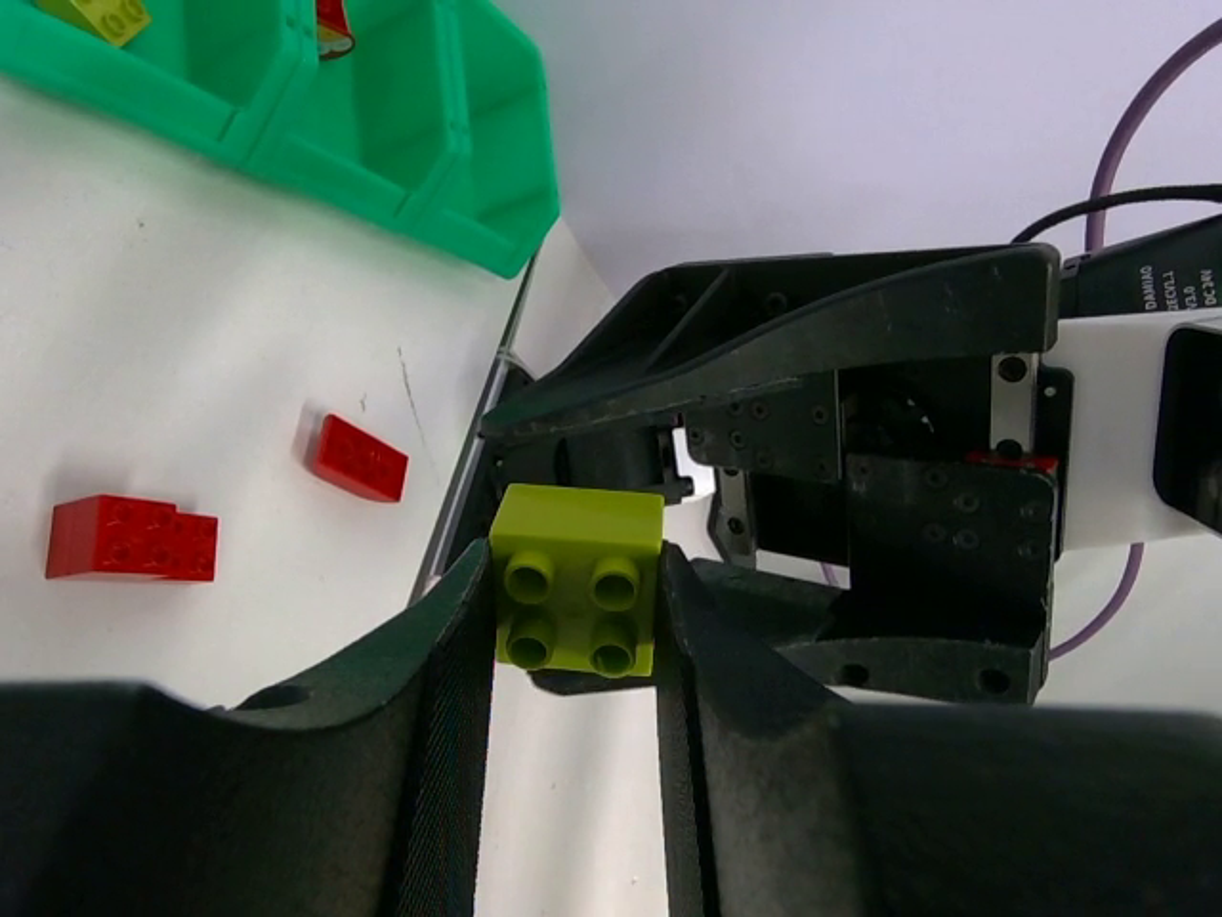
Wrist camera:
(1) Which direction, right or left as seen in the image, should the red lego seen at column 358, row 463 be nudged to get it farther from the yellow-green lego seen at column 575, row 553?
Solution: left
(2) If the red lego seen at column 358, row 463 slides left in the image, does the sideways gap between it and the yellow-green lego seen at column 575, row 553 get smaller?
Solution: no
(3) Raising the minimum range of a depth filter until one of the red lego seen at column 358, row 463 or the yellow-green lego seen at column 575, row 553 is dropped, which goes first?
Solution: the yellow-green lego
